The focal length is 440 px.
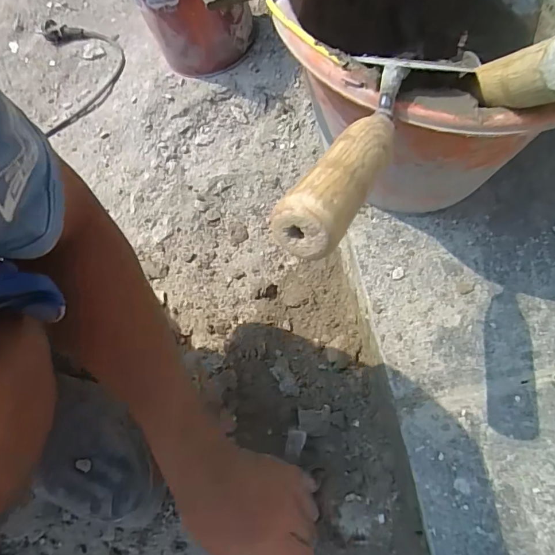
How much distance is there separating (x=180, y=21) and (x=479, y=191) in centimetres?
43.0

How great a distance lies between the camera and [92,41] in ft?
2.454

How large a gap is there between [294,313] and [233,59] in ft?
1.272

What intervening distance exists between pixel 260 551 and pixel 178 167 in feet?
1.504

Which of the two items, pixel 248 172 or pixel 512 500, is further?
pixel 248 172

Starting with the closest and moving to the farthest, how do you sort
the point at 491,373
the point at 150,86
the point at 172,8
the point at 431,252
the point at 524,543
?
the point at 524,543 < the point at 491,373 < the point at 431,252 < the point at 172,8 < the point at 150,86

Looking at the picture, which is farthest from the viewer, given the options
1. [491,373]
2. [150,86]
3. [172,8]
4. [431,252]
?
[150,86]

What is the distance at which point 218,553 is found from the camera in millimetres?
338

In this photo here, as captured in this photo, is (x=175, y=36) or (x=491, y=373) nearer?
(x=491, y=373)

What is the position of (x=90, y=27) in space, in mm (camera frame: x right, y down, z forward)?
(-327, -439, 768)

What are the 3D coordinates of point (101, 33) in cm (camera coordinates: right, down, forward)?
(-30.1, -42.0, 75.2)

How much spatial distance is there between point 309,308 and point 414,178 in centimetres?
21.4

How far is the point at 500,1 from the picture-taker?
419 millimetres

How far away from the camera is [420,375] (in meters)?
0.406

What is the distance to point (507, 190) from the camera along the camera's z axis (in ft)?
1.548

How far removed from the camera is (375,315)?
43.1cm

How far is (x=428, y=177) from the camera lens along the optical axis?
388mm

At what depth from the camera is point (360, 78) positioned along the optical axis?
0.288 m

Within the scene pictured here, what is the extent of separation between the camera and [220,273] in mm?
564

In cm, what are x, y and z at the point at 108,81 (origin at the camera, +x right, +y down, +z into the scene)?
(-26.8, -31.3, 69.9)

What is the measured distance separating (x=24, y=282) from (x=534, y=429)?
40.4 cm

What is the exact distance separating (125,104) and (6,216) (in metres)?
0.495

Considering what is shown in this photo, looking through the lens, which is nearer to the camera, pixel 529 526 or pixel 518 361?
pixel 529 526
